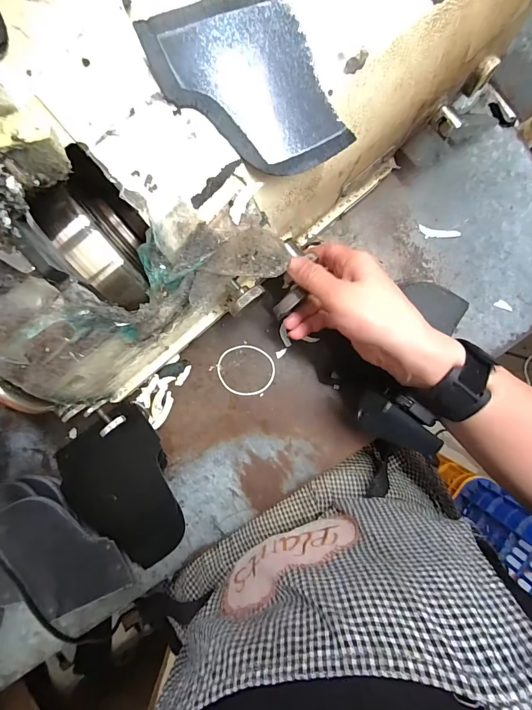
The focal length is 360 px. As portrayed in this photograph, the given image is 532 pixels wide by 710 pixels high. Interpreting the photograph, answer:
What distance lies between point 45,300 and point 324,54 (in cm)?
22.5

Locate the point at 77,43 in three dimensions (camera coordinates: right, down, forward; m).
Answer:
(-0.114, -0.188, 0.219)

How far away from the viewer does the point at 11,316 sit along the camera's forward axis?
0.218m

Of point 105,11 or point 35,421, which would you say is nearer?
point 105,11

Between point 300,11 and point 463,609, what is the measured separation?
1.129 ft

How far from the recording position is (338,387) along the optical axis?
0.360 metres

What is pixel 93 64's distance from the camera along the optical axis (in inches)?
8.65

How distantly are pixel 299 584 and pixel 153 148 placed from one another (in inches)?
11.17

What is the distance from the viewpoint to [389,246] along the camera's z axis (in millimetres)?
363

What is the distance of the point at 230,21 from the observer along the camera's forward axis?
0.213 meters

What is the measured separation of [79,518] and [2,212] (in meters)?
0.284

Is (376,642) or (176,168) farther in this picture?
(176,168)

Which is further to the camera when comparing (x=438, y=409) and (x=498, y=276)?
(x=498, y=276)

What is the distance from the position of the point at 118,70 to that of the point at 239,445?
1.001ft

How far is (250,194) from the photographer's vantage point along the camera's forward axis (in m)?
0.228

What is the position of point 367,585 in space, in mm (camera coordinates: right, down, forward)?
(58, 132, 208)

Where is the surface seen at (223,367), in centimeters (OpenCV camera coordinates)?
(-4.3, 1.2, 36.3)

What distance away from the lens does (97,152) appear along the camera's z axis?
219 mm

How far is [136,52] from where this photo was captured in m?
0.218

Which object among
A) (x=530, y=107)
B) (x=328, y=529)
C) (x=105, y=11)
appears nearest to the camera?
(x=105, y=11)

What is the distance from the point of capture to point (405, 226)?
1.185 ft

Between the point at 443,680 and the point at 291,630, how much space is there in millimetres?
78

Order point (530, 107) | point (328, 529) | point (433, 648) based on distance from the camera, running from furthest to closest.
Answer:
point (530, 107) → point (328, 529) → point (433, 648)
